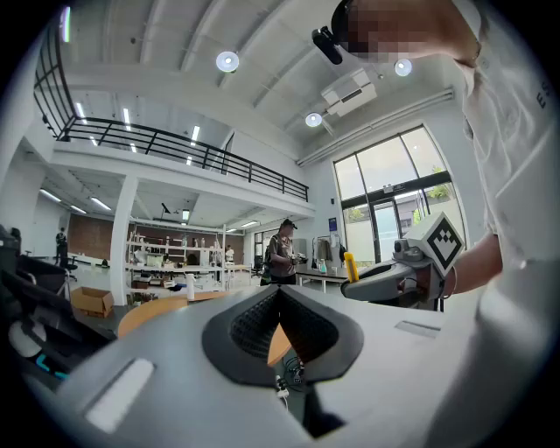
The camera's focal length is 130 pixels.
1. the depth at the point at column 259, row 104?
The point at column 259, row 104 lies at roughly 11.8 feet from the camera.
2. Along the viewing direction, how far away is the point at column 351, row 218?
The depth at the point at column 351, row 218 is 13.6 feet.
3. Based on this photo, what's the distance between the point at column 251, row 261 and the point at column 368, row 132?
Straight-line distance, the point at column 251, row 261 to the point at column 368, row 132: 23.9 feet.
